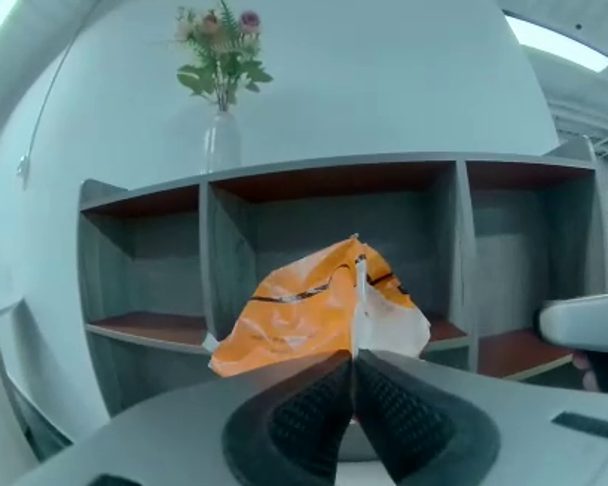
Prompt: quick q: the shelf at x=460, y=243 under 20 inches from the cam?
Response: Yes

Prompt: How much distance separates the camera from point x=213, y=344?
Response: 10.6 inches

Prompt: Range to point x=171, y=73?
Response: 19.5 inches

